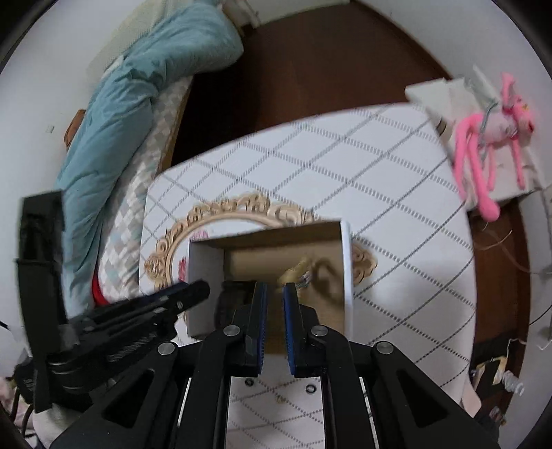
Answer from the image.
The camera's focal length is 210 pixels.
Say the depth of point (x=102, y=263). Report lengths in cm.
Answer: Point (x=102, y=263) sits about 39.6 cm away.
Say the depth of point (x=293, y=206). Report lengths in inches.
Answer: Approximately 10.7 in.
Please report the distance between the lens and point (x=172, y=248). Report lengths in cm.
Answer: Its depth is about 35.2 cm.
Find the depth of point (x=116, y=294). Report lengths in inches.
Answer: It's 15.2 in away.
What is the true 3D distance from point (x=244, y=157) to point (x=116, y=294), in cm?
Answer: They're about 42.5 cm apart.
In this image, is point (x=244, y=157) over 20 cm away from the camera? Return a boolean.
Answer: true
